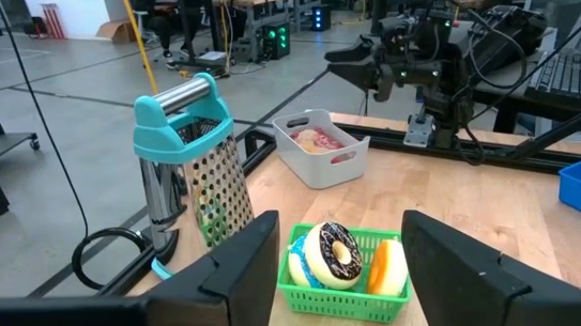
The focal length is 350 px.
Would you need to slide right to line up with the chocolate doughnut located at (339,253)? yes
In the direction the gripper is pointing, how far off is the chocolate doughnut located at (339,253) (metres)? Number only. 0.257
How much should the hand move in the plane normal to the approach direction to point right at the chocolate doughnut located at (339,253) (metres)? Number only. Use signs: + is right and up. [0.027, -0.190]
